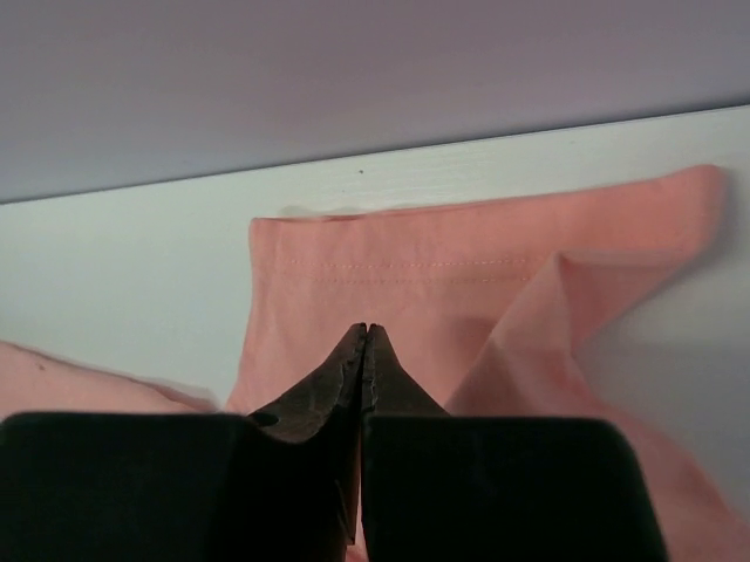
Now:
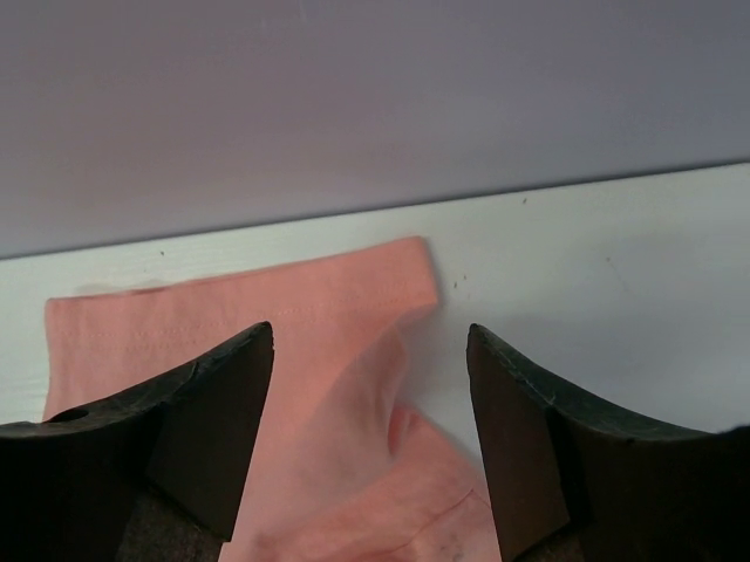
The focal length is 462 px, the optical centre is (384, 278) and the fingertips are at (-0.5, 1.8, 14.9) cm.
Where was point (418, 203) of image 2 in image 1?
[719, 106]
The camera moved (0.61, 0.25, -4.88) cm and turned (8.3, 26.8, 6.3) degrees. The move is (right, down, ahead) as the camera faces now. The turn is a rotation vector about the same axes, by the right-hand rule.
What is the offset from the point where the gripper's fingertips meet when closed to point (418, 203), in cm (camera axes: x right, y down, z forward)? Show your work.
Same point in image 1: (719, 106)
Lens distortion: too large to triangulate
Estimated depth ≈ 21.7 cm
Right of the camera = (x − centre x) × depth ÷ focal length = (418 − 384) × 21.7 ÷ 462 = 1.6 cm
Down from the camera = (y − centre y) × depth ÷ focal length = (203 − 278) × 21.7 ÷ 462 = -3.5 cm
From the fingertips = (right, down, depth) − fingertips = (1.6, -3.5, 21.7) − (-0.5, 1.8, 14.9) = (2.1, -5.3, 6.8) cm
Would closing now pinch that exact spot? no
